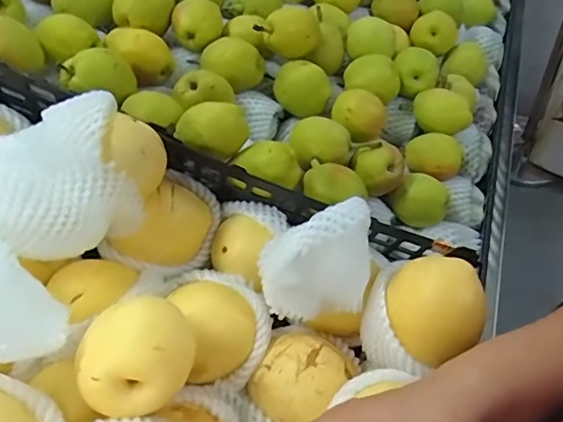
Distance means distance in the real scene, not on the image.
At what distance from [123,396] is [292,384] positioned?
0.132 metres

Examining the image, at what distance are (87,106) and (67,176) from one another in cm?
6.2

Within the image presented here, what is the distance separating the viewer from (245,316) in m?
0.425

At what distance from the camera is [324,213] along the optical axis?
381mm

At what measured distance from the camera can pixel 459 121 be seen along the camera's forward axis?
581mm

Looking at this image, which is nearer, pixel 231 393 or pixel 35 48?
pixel 231 393

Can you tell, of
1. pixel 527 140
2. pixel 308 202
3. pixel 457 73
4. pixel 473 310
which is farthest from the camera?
pixel 527 140

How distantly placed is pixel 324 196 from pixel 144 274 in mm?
178

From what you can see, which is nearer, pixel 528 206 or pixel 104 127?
pixel 104 127

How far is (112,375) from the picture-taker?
33.1 cm

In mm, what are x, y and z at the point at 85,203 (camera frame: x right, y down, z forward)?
(-143, -6, 385)

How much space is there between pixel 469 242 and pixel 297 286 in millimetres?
219

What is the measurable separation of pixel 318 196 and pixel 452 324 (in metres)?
0.170

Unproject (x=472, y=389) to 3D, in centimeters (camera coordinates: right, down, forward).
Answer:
(10.1, 9.4, 25.6)

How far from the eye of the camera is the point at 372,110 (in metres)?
0.555

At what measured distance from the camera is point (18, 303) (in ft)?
1.084

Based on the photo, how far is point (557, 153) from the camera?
147.6 centimetres

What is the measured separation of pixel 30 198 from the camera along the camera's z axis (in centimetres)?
37.2

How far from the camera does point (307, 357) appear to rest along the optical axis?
41.6 cm

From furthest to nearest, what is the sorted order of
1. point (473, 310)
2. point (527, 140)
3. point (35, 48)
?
point (527, 140) > point (35, 48) > point (473, 310)

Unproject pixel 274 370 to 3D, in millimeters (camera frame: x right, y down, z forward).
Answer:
(-5, 132, 416)

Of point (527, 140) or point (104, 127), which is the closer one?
point (104, 127)

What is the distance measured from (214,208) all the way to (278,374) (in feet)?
0.564
